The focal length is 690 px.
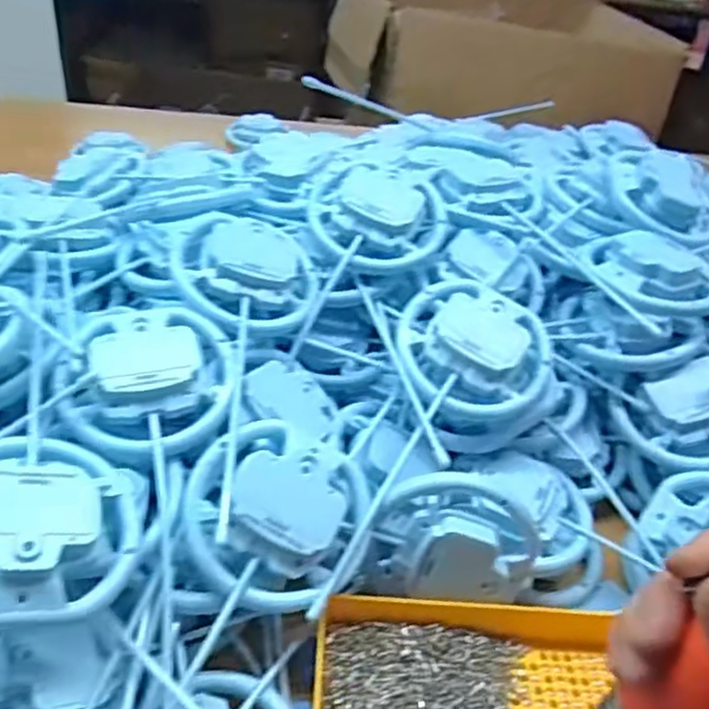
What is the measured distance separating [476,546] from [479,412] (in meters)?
0.094

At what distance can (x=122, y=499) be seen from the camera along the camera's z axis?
35.8cm

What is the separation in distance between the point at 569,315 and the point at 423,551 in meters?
0.253

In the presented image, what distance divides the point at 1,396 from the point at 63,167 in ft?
1.127

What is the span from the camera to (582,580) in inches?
18.26

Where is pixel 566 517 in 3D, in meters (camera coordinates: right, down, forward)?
(0.140, 0.108, 0.454)

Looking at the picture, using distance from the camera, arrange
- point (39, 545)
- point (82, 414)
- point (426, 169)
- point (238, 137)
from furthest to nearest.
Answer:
point (238, 137)
point (426, 169)
point (82, 414)
point (39, 545)

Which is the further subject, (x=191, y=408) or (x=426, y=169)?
(x=426, y=169)

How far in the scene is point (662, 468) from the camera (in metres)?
0.499

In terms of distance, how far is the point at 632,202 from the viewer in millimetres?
556

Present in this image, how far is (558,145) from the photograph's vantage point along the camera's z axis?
854mm

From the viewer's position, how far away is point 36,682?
0.318 metres

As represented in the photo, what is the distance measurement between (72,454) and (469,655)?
0.247 meters

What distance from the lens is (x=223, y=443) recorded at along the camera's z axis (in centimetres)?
38.7

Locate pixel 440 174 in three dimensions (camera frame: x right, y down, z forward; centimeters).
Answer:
(7.5, -15.6, 59.6)

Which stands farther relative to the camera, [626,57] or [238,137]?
[626,57]

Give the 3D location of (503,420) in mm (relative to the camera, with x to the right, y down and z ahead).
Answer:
(98, 43, 450)

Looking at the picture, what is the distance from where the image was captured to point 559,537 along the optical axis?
452 millimetres

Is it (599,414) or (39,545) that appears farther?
(599,414)

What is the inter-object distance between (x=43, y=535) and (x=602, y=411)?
40.2cm

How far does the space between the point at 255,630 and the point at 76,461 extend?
14.6 centimetres

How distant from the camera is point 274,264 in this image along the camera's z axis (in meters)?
0.469

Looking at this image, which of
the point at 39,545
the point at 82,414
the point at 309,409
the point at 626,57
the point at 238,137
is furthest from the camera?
the point at 626,57
